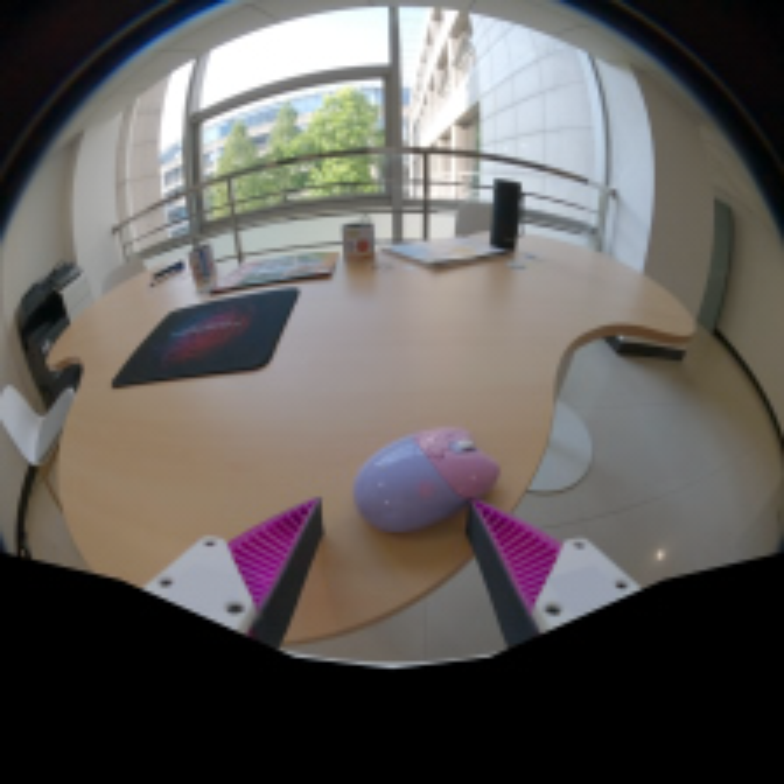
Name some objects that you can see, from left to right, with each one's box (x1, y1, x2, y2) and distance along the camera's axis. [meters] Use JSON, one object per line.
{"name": "black mouse pad", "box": [112, 287, 298, 388], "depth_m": 0.397}
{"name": "small can", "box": [189, 245, 217, 294], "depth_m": 0.632}
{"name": "open magazine", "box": [214, 252, 340, 294], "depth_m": 0.630}
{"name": "small can", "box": [343, 220, 374, 262], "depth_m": 0.591}
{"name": "purple computer mouse", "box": [354, 427, 500, 532], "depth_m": 0.179}
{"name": "open magazine", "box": [388, 238, 508, 266], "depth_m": 0.680}
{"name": "white chair", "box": [455, 200, 494, 238], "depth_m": 1.347}
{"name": "black rectangular speaker", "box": [490, 178, 522, 248], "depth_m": 0.694}

